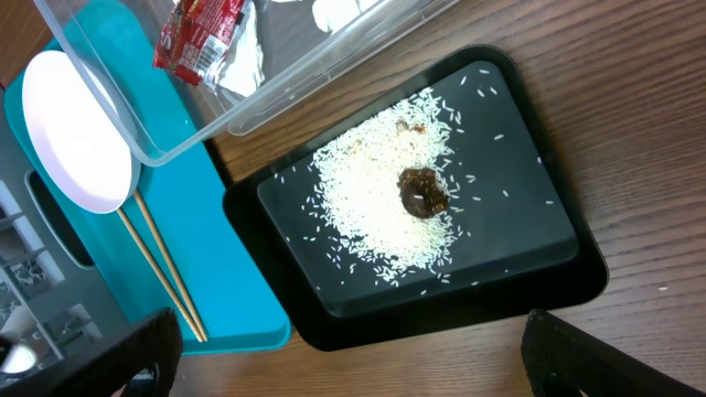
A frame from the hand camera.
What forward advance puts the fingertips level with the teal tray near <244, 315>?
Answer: 271 millimeters
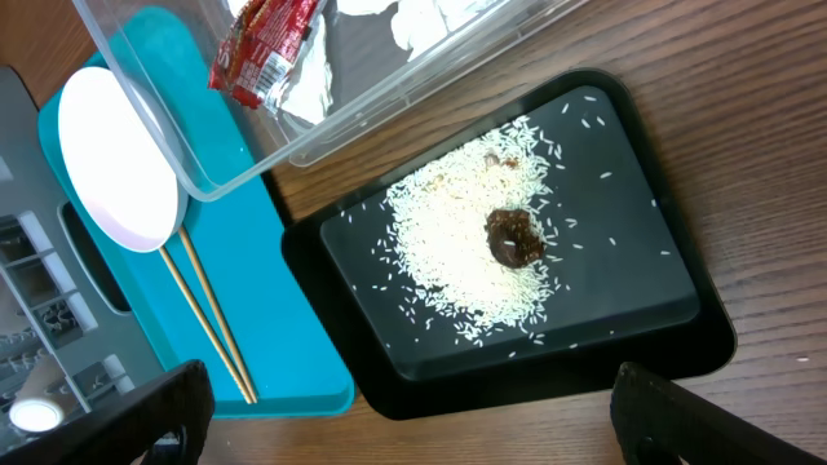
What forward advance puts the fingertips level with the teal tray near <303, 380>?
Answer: 271 millimeters
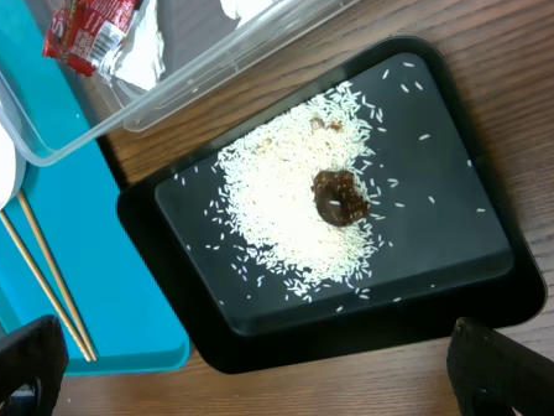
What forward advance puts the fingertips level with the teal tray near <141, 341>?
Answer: 266 millimeters
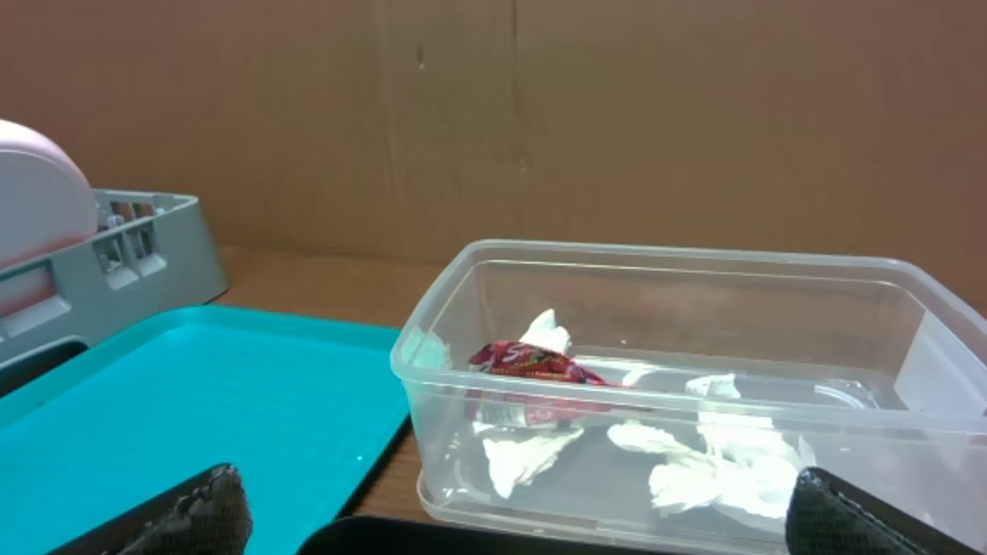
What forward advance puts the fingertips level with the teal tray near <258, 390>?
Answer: 300 millimeters
